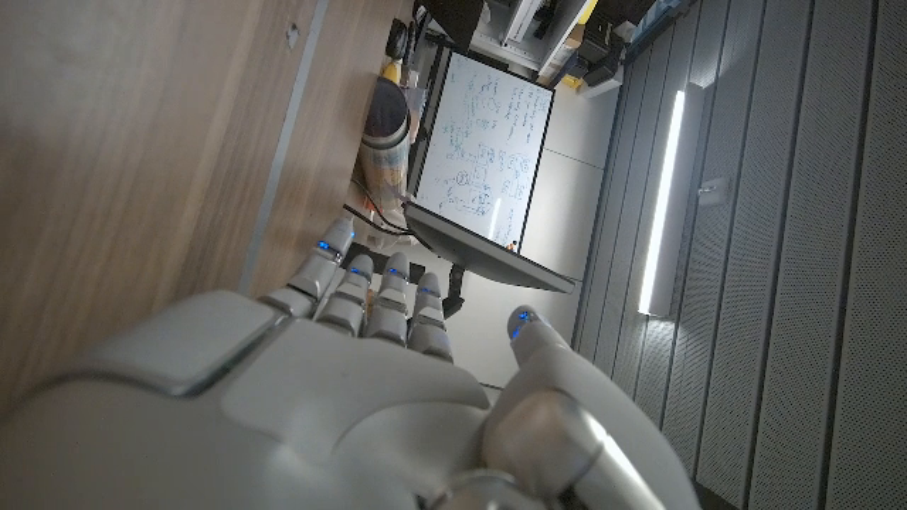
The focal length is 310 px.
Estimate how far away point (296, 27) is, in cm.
22.7
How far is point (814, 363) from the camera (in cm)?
106.5
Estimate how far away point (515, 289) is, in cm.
239.6
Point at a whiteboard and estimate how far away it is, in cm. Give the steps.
Location: (479, 167)
Edges: (431, 137), (538, 164)
Apparent span = √((538 - 431)² + (164 - 137)²) = 110 px
Real span ≈ 73.5 cm
Distance = focal length × real span / apparent span = 310 × 73.5 / 110 = 207.1 cm
